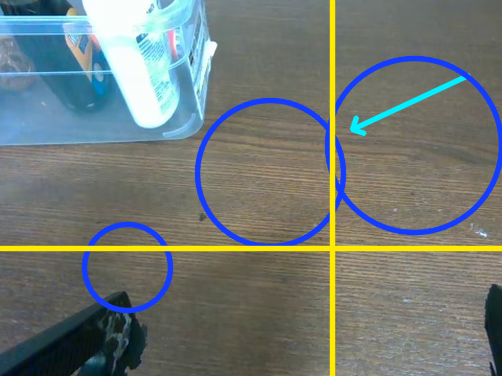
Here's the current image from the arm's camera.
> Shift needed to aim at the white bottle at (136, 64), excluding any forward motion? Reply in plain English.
The alignment correction needed for the white bottle at (136, 64) in the end effector's frame is 92 mm to the left and 55 mm up.
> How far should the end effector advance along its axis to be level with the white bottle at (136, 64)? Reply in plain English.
The forward offset of the white bottle at (136, 64) from the gripper's fingertips along the gripper's axis is 132 mm.
